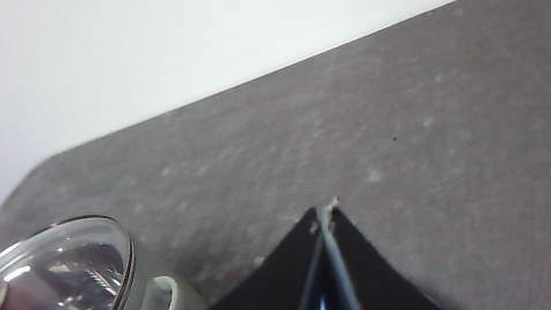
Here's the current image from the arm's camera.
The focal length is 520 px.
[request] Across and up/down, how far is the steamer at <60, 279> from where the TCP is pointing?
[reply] left by 23.1 centimetres; down by 22.7 centimetres
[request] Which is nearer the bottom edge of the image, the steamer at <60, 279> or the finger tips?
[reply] the steamer at <60, 279>
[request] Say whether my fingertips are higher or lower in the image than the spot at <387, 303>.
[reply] higher
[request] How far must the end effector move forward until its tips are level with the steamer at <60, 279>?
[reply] about 26.8 centimetres
